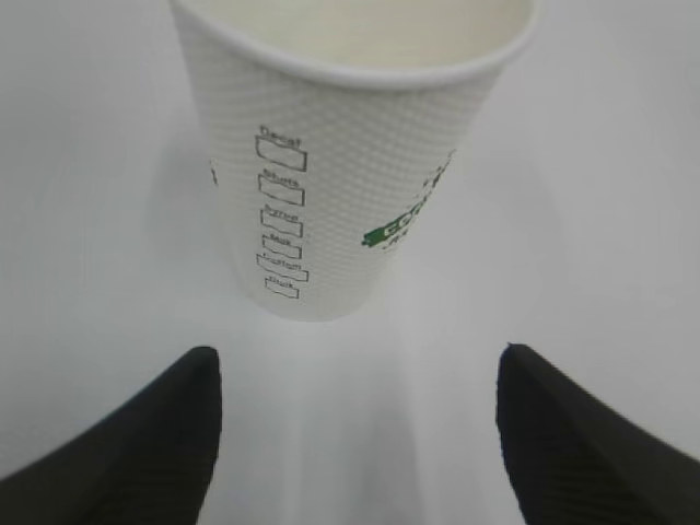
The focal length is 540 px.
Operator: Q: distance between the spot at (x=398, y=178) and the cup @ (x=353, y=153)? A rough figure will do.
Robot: approx. 0.02 meters
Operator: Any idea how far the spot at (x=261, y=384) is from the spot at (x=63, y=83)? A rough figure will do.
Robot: approx. 0.18 meters
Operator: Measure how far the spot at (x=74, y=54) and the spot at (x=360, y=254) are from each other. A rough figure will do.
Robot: approx. 0.20 meters
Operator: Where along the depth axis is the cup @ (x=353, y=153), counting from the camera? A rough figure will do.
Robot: approx. 0.13 meters
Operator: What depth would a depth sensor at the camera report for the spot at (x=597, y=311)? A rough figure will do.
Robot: approx. 0.22 meters
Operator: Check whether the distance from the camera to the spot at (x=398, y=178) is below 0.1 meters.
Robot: nope
